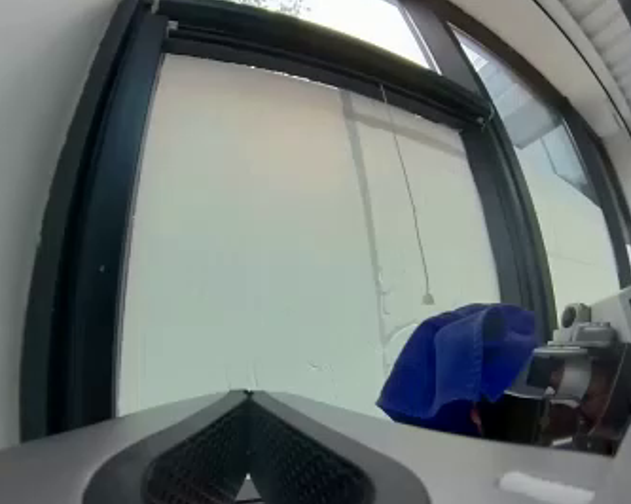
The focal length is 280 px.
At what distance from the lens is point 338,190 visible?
0.531 m

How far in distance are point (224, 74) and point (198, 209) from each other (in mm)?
305

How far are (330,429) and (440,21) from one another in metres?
1.294

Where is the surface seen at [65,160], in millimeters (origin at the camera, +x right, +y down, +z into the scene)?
(-282, -113, 242)

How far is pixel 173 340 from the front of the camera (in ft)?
1.095

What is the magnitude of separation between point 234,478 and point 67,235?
0.291m

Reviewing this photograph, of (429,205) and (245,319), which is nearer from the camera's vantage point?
(245,319)

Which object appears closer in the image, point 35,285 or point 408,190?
point 35,285

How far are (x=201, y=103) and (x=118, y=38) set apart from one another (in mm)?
180

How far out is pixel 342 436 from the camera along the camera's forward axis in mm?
76

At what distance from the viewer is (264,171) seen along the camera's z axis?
0.470 m

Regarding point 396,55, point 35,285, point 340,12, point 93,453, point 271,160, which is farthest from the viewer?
point 340,12

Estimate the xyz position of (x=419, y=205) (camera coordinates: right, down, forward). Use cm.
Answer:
(22.7, -9.9, 62.7)

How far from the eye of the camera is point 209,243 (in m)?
0.393

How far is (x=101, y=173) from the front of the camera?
10.55 inches

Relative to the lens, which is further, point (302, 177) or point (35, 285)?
point (302, 177)

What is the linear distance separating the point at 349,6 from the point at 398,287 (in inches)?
42.18

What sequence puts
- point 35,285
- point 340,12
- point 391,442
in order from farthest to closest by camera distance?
point 340,12, point 35,285, point 391,442

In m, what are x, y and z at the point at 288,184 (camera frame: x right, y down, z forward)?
(-0.043, -0.116, 0.485)

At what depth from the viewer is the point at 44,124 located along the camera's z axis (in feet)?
0.660

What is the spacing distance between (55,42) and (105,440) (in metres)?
0.378

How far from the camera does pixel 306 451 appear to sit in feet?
0.250

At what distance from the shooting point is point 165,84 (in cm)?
43.1
